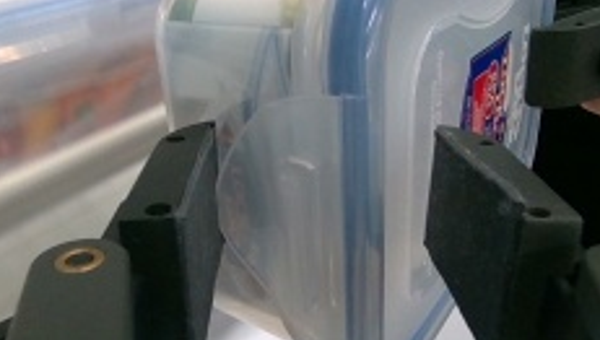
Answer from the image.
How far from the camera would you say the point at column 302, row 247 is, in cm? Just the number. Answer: 12.0
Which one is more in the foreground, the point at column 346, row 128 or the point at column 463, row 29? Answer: point at column 346, row 128
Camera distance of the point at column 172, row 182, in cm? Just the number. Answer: 9.1
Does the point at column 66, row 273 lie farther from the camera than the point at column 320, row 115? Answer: no
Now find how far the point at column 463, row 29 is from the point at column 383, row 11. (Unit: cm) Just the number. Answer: 5.1
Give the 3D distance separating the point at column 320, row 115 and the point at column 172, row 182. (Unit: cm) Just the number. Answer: 2.9
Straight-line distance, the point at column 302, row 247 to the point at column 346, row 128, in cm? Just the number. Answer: 3.2
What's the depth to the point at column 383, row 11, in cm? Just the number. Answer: 9.8
